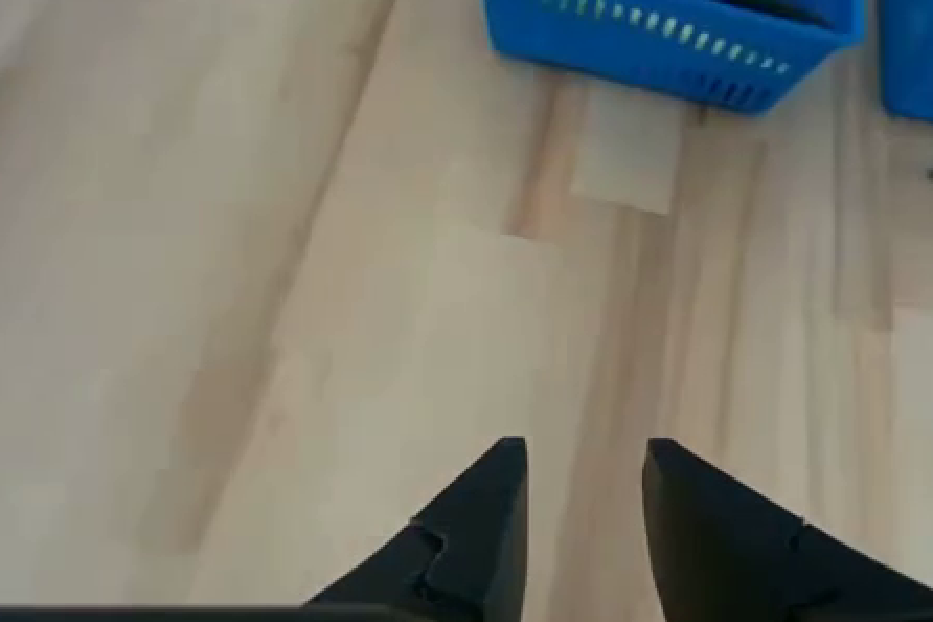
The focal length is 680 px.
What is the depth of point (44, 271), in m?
0.237
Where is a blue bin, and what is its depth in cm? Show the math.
Pixel: (643, 32)
Endpoints: (492, 39), (856, 39)
Size in the image = 856 - 492 = 364 px
True size ≈ 14.3 cm
Depth = focal length · true size / size in the image = 680 · 14.3 / 364 = 26.7 cm
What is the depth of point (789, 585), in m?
0.063
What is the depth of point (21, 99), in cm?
26.2
